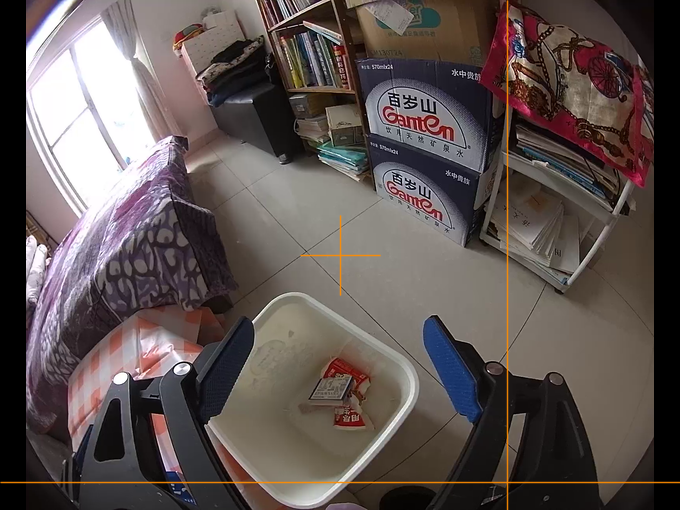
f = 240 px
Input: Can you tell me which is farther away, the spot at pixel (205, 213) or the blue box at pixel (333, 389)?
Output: Looks like the spot at pixel (205, 213).
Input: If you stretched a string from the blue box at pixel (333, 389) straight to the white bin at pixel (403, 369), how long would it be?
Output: About 24.3 cm.
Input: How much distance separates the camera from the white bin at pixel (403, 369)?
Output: Around 23.4 cm.
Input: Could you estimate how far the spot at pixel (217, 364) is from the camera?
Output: Looks like 7.4 cm.
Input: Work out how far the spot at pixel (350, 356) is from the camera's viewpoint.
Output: 43.1 cm.
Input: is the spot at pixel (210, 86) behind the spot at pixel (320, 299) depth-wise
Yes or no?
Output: yes
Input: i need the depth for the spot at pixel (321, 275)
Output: Close to 66.9 cm.
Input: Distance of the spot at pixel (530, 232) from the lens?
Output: Depth: 45.5 cm.
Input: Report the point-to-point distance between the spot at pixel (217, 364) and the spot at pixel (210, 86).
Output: About 177.3 cm, straight-line.
